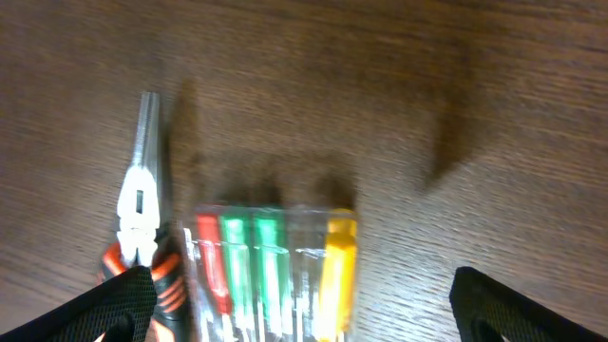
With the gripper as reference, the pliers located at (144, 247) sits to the left.
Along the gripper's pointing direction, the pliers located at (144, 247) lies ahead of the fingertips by 4.0 centimeters.
